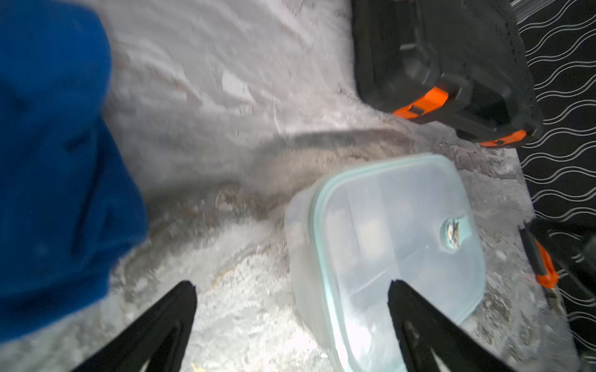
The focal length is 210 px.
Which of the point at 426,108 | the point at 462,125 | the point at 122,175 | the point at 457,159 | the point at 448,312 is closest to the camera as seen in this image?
the point at 122,175

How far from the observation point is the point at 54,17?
135mm

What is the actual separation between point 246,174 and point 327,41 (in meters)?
0.199

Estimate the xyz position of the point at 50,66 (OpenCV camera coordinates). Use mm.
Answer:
(-149, -63, 127)

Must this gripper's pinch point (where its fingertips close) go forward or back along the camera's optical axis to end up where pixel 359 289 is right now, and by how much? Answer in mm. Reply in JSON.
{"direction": "forward", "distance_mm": 44}

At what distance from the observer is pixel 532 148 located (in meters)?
0.508

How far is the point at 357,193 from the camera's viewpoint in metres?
0.153

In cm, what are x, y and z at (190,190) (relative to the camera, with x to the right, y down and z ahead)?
(-8.2, 1.0, 16.5)

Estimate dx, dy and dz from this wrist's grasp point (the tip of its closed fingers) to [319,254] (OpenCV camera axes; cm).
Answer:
(1.6, -0.6, 3.3)

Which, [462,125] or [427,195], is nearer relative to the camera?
[427,195]

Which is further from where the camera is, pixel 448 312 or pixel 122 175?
pixel 448 312

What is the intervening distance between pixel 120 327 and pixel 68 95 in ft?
0.459

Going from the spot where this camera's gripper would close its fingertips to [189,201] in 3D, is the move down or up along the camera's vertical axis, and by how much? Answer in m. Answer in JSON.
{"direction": "up", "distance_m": 0.033}

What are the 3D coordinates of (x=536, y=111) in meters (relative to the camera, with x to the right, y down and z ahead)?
(0.407, -0.102, 0.348)

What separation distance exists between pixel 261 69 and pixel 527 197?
2.049ft

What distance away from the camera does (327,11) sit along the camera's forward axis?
277 mm

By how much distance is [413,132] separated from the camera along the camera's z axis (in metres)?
0.314

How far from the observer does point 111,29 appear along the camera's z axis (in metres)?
0.161

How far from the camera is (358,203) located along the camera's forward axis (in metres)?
0.152

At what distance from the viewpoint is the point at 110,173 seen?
0.128 meters

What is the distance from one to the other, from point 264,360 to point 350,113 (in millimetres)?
251

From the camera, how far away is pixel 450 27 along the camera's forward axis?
26.3 centimetres

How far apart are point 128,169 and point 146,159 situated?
13mm

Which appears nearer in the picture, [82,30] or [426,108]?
[82,30]

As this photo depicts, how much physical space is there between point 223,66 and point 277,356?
24.3cm

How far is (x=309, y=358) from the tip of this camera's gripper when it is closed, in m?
0.132

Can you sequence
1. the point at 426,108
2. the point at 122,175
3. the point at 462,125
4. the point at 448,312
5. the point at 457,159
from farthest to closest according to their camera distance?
the point at 457,159
the point at 462,125
the point at 426,108
the point at 448,312
the point at 122,175
